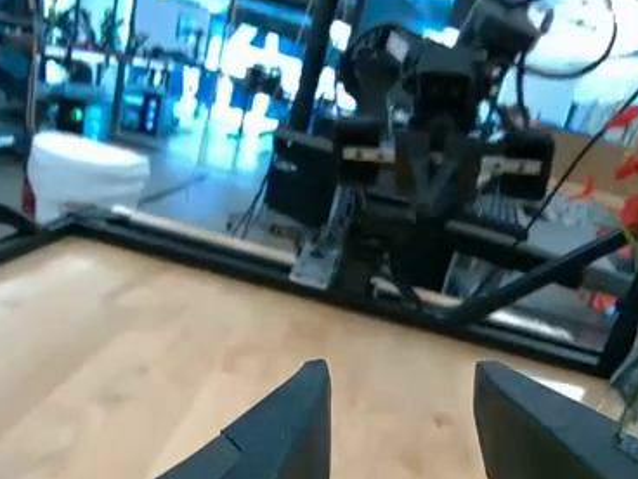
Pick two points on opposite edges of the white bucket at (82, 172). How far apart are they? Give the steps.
Physical span ~ 46.2 cm
Opposite edges: (28, 180), (147, 159)
Span in pixels = sqrt((147 - 28)**2 + (180 - 159)**2) = 121 px
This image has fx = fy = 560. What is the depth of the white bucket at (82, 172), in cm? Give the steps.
Depth = focal length * physical span / span in pixels = 560 * 46.2 / 121 = 213.8 cm
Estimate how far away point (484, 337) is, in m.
0.72
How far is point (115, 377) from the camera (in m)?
0.44
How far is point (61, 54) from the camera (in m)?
3.90
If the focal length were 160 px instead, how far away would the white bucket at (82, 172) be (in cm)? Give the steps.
Depth = focal length * physical span / span in pixels = 160 * 46.2 / 121 = 61.1 cm
